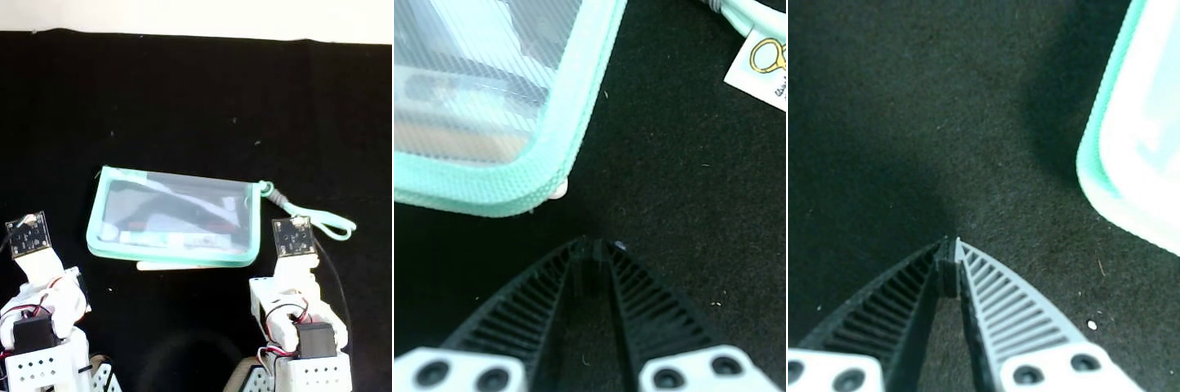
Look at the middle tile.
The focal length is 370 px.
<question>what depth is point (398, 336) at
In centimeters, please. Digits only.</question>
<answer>14.9</answer>
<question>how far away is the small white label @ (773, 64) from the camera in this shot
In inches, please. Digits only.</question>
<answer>6.0</answer>
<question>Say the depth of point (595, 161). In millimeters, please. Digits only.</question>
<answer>153</answer>
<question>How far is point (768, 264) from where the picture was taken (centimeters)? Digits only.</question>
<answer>14.4</answer>
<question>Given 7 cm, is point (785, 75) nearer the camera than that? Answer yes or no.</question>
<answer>No.</answer>
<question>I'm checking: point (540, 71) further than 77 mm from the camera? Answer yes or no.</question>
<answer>Yes.</answer>
